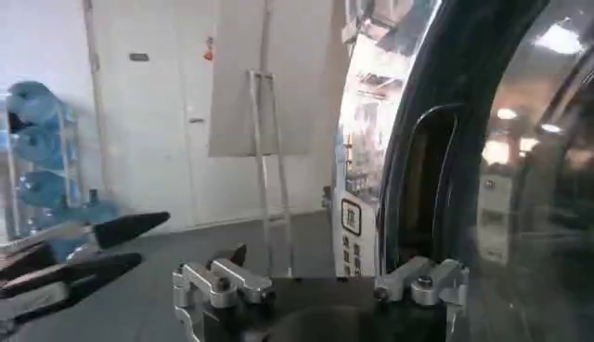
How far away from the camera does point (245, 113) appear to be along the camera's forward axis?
1303 millimetres

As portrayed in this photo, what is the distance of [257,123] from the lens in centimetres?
133.1

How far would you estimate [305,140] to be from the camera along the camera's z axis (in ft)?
5.007

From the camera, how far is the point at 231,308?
0.130m

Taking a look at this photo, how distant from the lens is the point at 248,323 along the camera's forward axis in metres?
0.121

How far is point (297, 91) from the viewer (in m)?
1.416

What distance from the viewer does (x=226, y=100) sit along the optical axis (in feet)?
4.080

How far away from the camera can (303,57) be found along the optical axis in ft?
4.522

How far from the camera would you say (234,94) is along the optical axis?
125.3 centimetres
